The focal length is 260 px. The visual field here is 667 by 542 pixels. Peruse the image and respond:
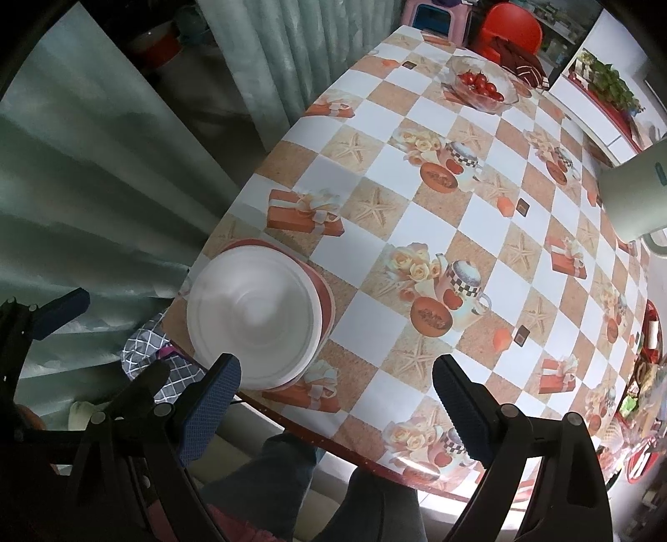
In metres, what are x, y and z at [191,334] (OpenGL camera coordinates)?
(-0.139, -0.050, -0.219)

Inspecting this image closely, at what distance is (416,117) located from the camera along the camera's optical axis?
30.1 centimetres

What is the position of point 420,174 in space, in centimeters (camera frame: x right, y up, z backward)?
(10.9, 13.8, -29.1)

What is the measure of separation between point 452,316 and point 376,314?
89 millimetres

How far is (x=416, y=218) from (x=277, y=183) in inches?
6.92

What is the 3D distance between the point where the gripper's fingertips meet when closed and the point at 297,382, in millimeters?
170

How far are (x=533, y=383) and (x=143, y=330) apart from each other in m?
0.862

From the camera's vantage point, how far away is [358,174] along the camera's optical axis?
29.6cm

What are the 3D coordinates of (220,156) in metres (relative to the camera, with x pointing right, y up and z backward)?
(-0.492, 0.546, -0.932)

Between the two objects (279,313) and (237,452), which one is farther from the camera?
(237,452)

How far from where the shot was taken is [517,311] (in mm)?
264

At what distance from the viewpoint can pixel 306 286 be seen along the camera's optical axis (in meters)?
0.222

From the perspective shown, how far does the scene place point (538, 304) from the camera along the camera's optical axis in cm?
26.0

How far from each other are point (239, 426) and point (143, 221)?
0.697 metres

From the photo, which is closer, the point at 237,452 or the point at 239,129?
the point at 237,452

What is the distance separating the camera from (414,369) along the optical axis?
0.270 m

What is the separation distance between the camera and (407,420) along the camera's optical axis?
263mm

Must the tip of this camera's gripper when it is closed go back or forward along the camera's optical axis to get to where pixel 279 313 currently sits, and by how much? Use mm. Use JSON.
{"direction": "forward", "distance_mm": 140}

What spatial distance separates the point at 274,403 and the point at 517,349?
30.8cm

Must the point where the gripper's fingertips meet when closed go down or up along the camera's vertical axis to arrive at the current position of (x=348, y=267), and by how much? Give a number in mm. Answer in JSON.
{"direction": "up", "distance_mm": 54}

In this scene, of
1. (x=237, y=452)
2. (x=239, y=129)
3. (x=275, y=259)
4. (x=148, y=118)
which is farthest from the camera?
(x=239, y=129)

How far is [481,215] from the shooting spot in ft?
0.921

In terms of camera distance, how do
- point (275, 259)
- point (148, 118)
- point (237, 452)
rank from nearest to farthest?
1. point (275, 259)
2. point (148, 118)
3. point (237, 452)

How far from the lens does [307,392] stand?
27.3 centimetres

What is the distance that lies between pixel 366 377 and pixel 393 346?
0.152 feet

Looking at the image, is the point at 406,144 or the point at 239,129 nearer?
the point at 406,144

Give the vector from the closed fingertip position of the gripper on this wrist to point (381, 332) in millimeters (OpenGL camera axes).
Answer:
(50, -17, -148)
